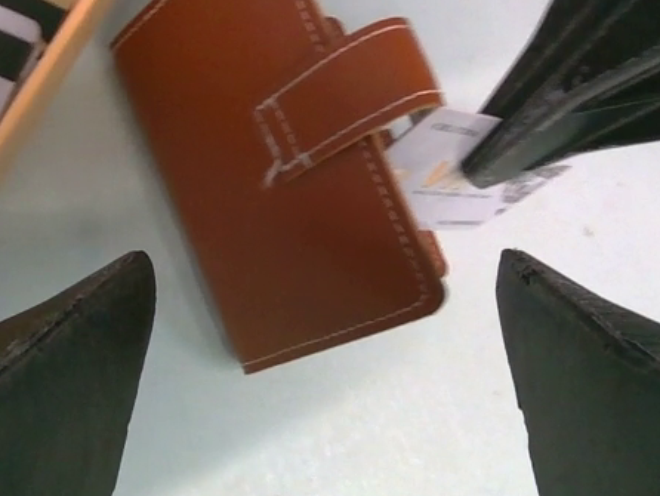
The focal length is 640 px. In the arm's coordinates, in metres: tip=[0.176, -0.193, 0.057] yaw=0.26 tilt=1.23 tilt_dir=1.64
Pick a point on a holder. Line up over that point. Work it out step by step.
Holder: at (278, 190)
Where the gripper would land: (314, 271)
Gap right in the image ≈ -0.009 m
Gap up in the image ≈ 0.020 m
Image right, in the arm's axes = (cos(yaw), sin(yaw)) = (cos(0.26), sin(0.26)) = (0.966, 0.257)
Image up, in the arm's axes = (-sin(yaw), cos(yaw)) = (-0.257, 0.966)
Move = gap right × image right + gap up × image up = -0.009 × (0.966, 0.257) + 0.020 × (-0.257, 0.966) = (-0.014, 0.017) m
New position = tip + move = (0.176, -0.193) + (-0.014, 0.017) = (0.162, -0.176) m
Length of the move = √((-0.014)² + 0.017²) = 0.022 m
Already lined up (within 0.02 m)? 0.022 ≥ 0.02, so no
